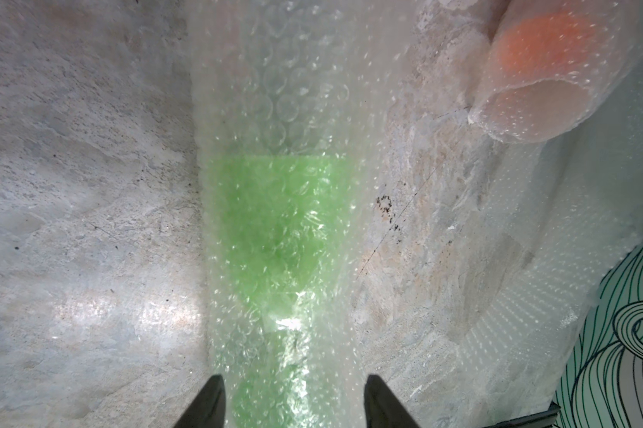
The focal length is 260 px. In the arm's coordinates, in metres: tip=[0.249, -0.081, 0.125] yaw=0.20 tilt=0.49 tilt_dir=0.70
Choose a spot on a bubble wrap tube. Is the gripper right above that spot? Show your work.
Bubble wrap tube: pixel (566, 49)
Where the gripper would land: (228, 272)
Offset right in the image ≈ 0.245 m
Offset up in the image ≈ 0.150 m
Image right, in the arm's axes = (cos(yaw), sin(yaw)) = (cos(0.20), sin(0.20)) = (0.980, 0.199)
Image up, in the arm's axes = (-sin(yaw), cos(yaw)) = (-0.199, 0.980)
Move = offset right * image right + offset up * image up = 0.245 * (0.980, 0.199) + 0.150 * (-0.199, 0.980) = (0.210, 0.196) m
New position = tip + move = (0.249, -0.081) + (0.210, 0.196) = (0.459, 0.115) m
Distance to move = sqrt(0.210^2 + 0.196^2) = 0.287 m
Lined up (within 0.02 m)? 0.287 >= 0.02, so no
